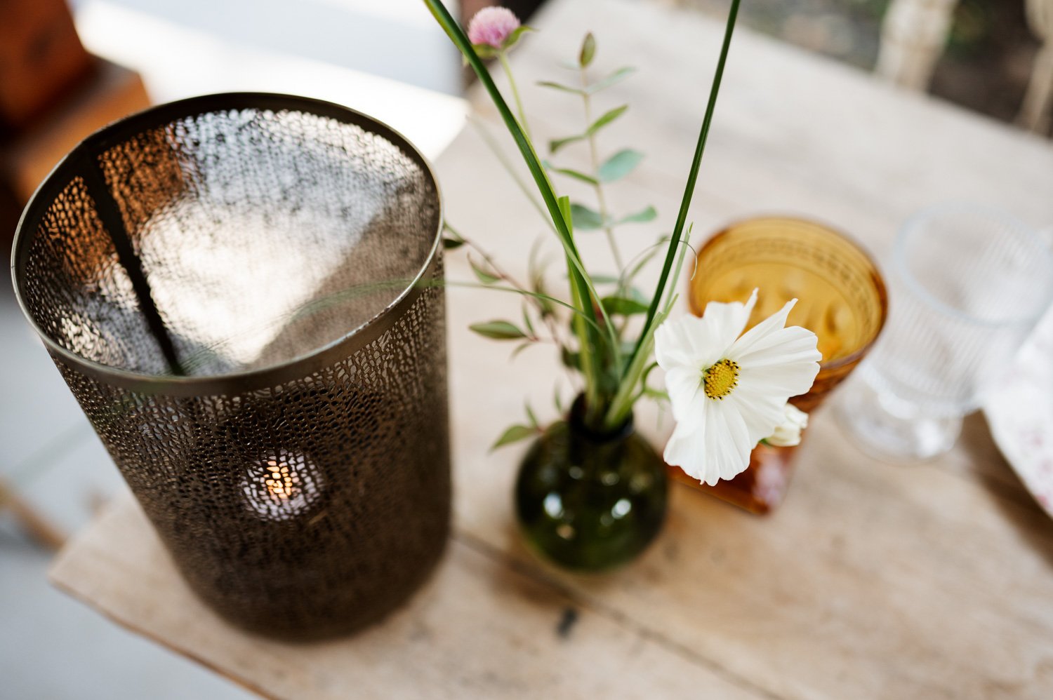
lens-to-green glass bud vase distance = 59.0 centimeters
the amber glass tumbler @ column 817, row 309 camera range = 60.5 centimeters
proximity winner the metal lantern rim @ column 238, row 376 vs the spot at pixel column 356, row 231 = The metal lantern rim @ column 238, row 376
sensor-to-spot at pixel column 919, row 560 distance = 62.2 centimeters
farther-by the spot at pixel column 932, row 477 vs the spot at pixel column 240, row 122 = 13.1 centimeters
